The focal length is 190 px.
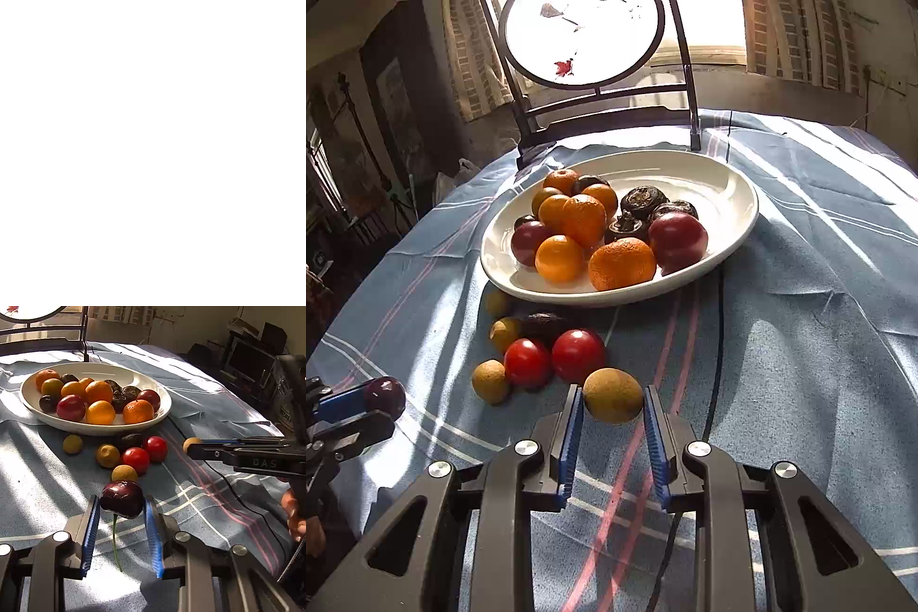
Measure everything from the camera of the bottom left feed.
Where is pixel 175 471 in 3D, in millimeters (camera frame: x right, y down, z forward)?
(28, 16, 238)

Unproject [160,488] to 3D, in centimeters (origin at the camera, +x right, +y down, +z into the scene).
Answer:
(0.9, 3.3, 21.3)

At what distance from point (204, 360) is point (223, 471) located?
4.215 ft

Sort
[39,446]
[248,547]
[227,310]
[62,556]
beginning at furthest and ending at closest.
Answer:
[227,310], [39,446], [248,547], [62,556]

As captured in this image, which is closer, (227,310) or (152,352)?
(152,352)

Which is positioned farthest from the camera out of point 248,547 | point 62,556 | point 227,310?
point 227,310

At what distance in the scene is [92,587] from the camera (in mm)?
111

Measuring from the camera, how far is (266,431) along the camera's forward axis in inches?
17.29

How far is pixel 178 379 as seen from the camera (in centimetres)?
55.2

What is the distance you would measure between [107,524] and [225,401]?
475 mm

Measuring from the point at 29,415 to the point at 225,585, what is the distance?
300mm

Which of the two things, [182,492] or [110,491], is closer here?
[110,491]

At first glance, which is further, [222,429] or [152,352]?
[152,352]

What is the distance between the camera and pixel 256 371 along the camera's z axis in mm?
1321

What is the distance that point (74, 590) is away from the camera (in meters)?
0.105

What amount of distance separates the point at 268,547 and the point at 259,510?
5.4 cm

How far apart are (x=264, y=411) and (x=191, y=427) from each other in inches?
43.00

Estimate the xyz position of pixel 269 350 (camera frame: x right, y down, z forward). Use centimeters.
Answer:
(98.8, -83.6, 114.1)

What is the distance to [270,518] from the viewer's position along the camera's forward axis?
204 millimetres

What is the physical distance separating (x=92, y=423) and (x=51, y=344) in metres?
0.422

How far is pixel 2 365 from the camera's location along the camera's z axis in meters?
0.349

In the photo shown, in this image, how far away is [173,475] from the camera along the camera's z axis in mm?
232

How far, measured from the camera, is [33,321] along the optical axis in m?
0.357
